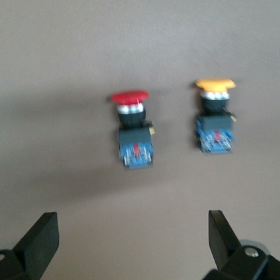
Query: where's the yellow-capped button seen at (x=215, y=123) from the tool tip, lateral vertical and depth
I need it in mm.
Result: 80 to the right; 46 up; 109 forward
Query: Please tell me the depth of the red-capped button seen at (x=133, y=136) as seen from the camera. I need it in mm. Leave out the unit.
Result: 262
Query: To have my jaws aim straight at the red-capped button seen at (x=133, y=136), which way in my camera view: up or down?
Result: up
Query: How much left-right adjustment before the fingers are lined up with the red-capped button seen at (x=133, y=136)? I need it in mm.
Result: 6 to the left
